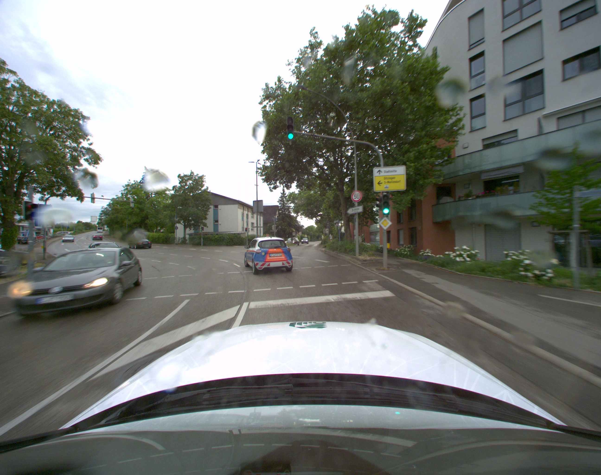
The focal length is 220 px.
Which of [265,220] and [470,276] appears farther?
[265,220]

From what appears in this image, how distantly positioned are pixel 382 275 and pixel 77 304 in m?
8.68

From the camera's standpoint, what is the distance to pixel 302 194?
1675 inches

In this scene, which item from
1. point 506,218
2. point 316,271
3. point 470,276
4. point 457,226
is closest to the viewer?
point 470,276

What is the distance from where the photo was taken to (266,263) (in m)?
8.81

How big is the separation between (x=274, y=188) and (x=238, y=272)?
26.5 ft

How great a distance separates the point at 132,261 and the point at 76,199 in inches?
897

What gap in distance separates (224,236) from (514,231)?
115 feet

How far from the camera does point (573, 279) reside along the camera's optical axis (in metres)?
6.01

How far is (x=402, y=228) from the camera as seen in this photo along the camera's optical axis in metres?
21.9

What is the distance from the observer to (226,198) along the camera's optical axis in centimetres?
4327

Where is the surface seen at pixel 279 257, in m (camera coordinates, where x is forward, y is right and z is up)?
(9.06, -1.02, -0.85)

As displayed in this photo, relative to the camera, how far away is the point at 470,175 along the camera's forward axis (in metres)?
14.9

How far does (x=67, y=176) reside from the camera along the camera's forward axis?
67.4 ft

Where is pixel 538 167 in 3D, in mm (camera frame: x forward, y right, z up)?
(13168, 13705, 3992)

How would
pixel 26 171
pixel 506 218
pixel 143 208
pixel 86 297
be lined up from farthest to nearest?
pixel 143 208 → pixel 26 171 → pixel 506 218 → pixel 86 297

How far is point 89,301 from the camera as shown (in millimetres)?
5501

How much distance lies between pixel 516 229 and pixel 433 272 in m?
10.6

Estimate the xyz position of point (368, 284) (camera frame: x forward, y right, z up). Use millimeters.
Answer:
(6733, 1908, -1420)

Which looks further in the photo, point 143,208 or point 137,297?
point 143,208

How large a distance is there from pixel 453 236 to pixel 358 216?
383 inches

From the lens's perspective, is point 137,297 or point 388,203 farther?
point 388,203

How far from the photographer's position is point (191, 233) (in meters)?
39.0
